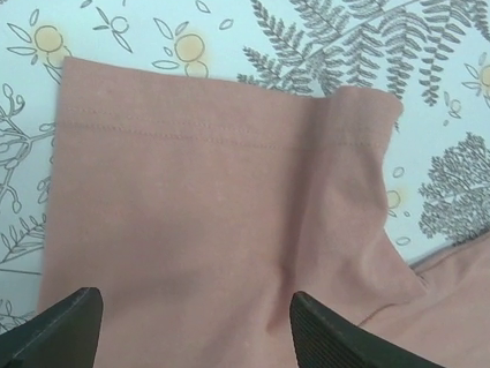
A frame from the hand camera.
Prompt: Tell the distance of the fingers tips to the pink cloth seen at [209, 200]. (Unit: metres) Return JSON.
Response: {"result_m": 0.066}

